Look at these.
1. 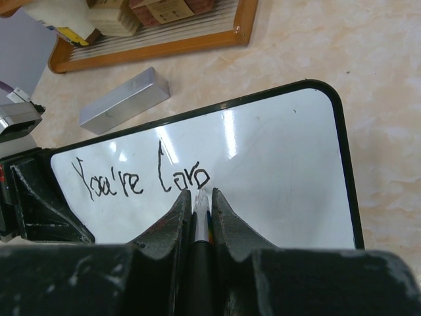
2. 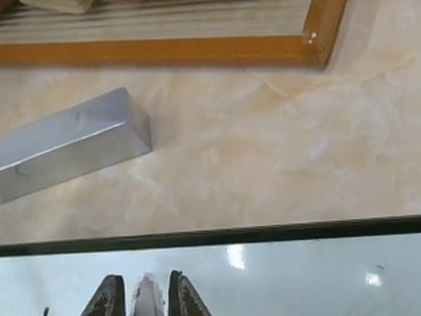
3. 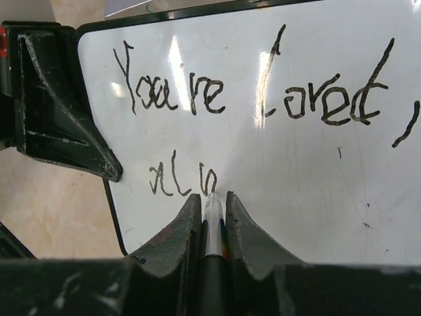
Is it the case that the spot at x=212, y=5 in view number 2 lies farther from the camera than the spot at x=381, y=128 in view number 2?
yes
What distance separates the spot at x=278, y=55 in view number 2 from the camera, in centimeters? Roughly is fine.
42 cm
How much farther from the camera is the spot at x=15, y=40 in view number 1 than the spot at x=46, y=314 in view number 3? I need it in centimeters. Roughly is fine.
63 cm
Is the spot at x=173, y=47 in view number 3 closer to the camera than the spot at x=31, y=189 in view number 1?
yes
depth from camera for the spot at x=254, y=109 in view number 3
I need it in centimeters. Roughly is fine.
18 cm
